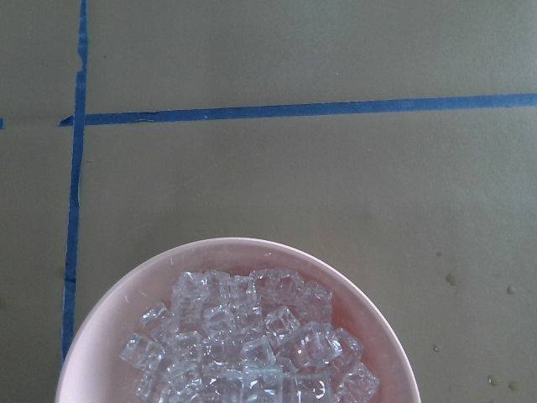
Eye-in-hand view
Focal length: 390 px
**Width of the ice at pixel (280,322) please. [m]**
roughly 0.023 metres

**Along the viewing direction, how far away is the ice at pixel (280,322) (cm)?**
roughly 26.6 centimetres

